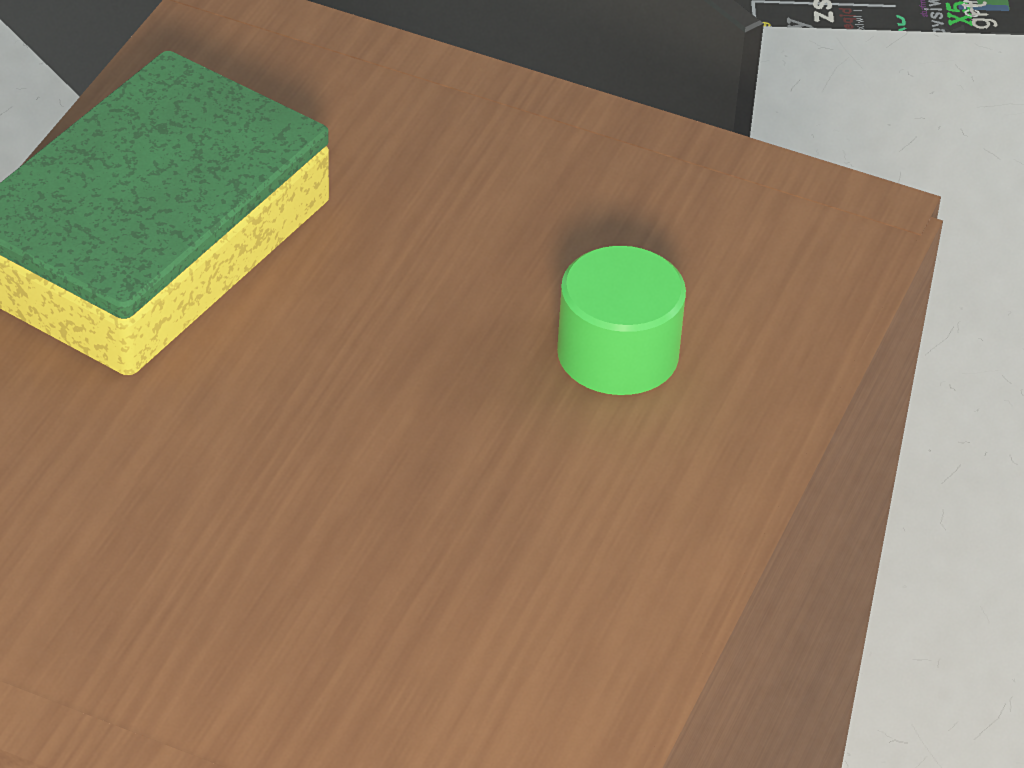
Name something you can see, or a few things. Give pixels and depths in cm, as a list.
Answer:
- sponge [154,209]: 79.0 cm

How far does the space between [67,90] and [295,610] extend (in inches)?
36.88

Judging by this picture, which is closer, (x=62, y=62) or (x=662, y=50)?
(x=662, y=50)

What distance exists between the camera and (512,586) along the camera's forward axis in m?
0.740

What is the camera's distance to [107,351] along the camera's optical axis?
781 mm

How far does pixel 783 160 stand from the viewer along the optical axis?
85.4 cm

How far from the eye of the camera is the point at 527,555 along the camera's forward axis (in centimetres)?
74.7

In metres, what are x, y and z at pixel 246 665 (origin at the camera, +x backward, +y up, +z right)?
(-0.719, -0.066, -0.063)

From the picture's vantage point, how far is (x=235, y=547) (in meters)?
0.745

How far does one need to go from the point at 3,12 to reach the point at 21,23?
17 mm

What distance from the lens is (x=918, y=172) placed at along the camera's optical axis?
1.605 m

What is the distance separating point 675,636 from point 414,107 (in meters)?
0.204

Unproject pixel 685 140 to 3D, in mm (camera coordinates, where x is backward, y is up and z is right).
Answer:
(-859, 69, 49)

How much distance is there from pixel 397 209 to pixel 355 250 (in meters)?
0.020

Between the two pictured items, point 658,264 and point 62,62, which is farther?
point 62,62

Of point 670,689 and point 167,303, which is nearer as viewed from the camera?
point 670,689

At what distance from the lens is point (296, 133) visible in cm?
81.4

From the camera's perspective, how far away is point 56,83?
1.629 metres
